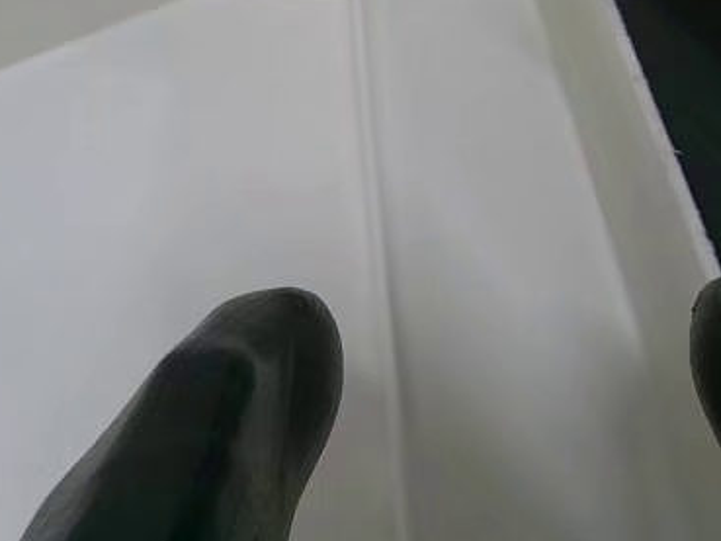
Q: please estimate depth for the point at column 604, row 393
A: ~13.2 centimeters
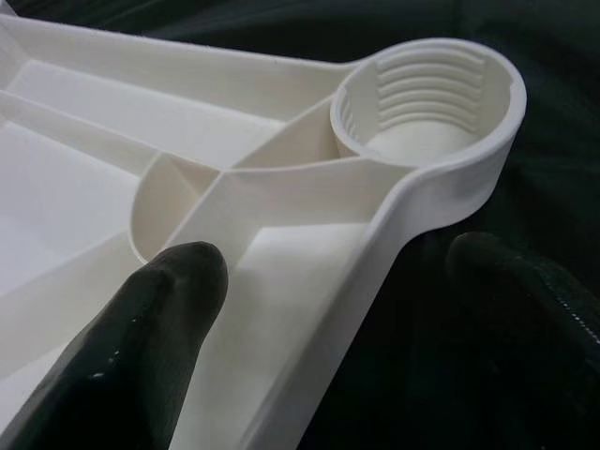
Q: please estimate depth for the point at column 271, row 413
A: ~7.7 centimeters
